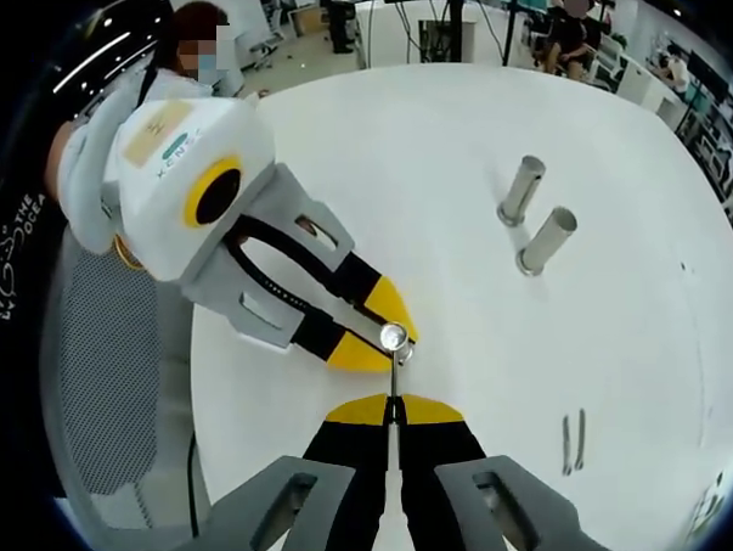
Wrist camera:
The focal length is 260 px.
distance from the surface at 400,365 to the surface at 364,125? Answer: 273 mm.
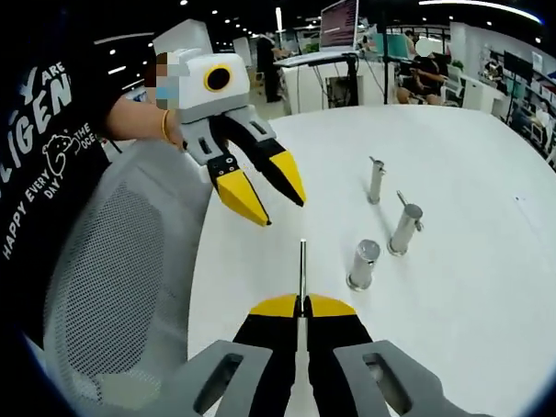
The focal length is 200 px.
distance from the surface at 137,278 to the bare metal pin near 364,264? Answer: 279 mm.
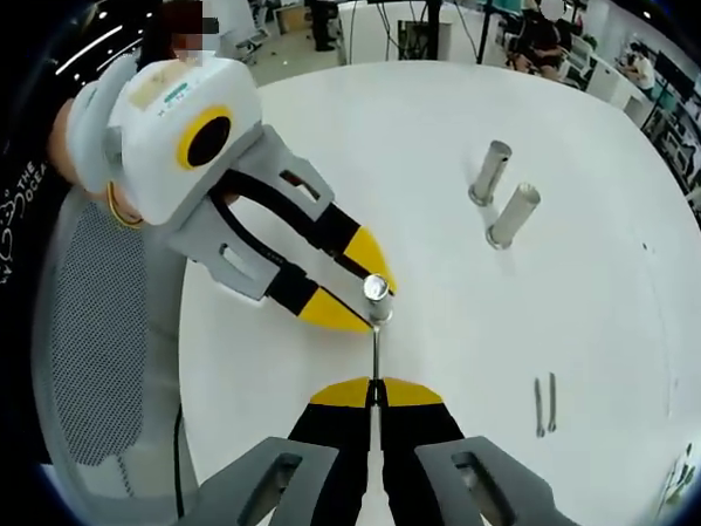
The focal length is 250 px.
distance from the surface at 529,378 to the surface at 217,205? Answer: 240 mm.
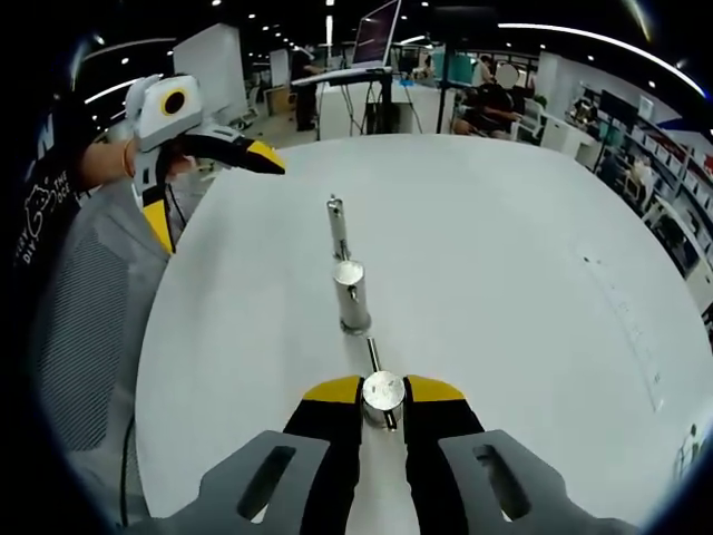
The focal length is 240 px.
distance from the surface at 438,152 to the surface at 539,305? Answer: 379 mm.
